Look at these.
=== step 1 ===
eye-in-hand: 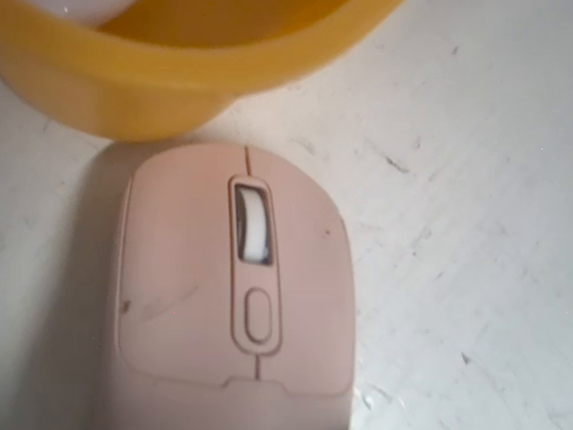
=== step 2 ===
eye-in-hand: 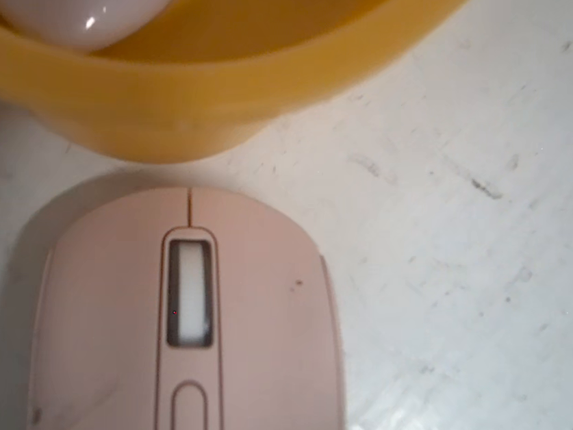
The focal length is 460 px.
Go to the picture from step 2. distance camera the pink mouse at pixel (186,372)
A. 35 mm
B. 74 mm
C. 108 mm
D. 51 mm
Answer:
B.
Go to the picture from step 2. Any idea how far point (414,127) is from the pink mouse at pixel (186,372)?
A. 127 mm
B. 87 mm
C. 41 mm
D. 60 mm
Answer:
B.
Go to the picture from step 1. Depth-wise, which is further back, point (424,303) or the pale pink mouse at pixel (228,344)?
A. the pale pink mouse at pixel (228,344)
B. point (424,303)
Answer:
B.
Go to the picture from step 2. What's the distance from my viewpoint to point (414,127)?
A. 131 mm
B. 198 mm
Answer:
A.
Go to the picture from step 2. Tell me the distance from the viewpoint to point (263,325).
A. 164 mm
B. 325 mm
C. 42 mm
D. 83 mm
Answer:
D.
